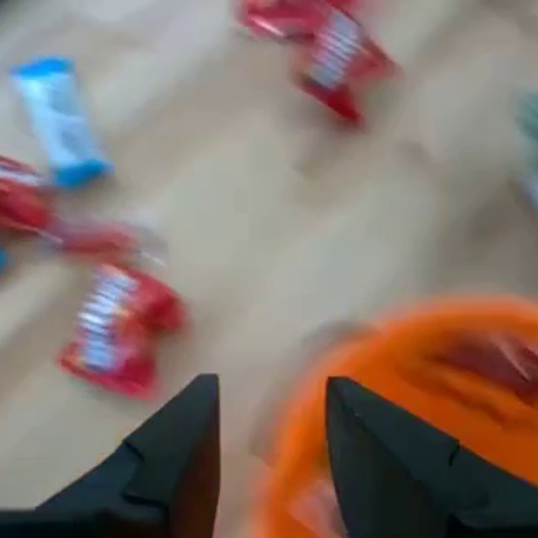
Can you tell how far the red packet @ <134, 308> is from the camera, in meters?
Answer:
approximately 0.292 meters
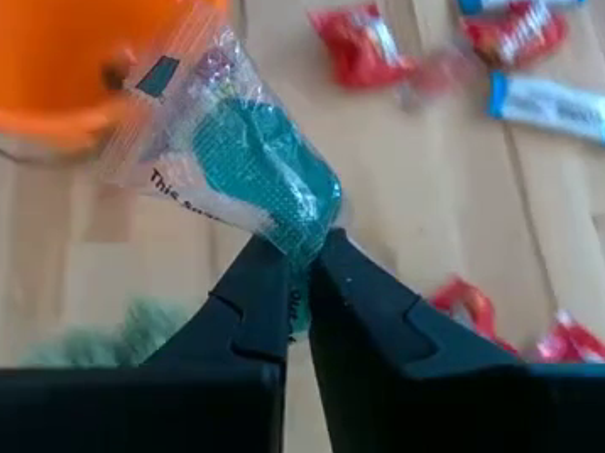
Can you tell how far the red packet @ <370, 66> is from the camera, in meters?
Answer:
approximately 0.390 meters
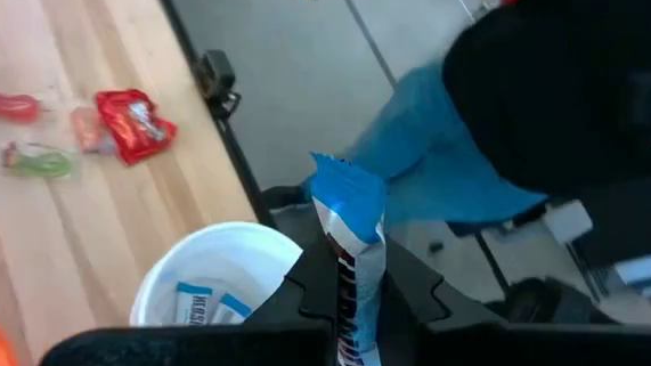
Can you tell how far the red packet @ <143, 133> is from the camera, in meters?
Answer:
approximately 0.395 meters
